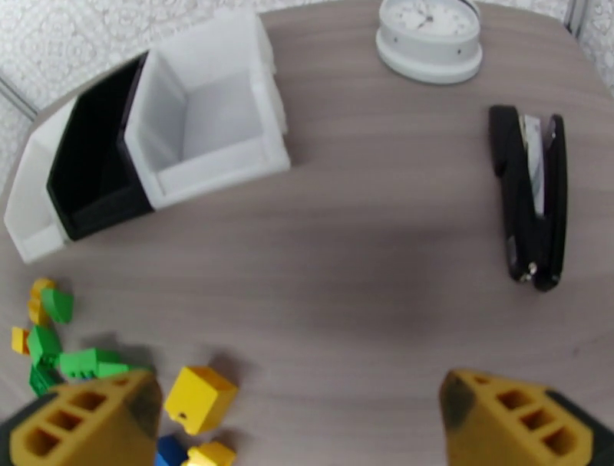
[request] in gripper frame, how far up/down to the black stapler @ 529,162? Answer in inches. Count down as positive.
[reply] -2
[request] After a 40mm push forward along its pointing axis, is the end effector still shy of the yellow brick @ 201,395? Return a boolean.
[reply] True
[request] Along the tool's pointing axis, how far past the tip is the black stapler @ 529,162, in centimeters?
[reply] 13
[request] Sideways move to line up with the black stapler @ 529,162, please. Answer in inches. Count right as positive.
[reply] +7
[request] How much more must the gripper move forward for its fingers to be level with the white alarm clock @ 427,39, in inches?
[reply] 9
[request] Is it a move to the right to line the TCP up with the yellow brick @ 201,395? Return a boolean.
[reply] False
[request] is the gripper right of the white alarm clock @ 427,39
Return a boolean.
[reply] False
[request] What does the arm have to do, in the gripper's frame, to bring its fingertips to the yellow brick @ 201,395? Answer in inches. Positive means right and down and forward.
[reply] -3, +4, +2
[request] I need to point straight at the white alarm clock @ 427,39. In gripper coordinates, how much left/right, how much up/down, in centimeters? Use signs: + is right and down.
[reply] +11, -14
